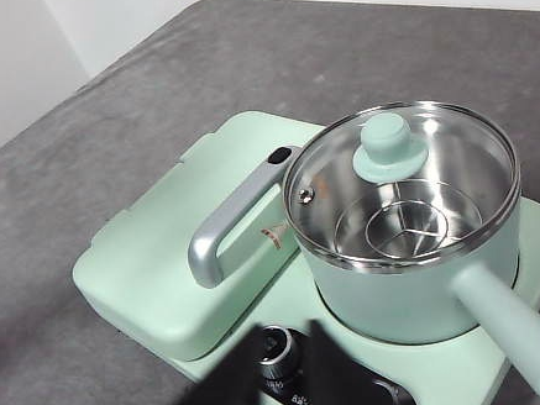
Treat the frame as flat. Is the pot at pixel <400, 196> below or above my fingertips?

above

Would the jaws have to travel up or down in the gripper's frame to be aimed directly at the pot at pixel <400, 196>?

down

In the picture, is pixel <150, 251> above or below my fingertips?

above

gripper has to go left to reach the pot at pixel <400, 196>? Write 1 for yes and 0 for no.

0

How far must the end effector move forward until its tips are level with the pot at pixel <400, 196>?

about 27.8 cm

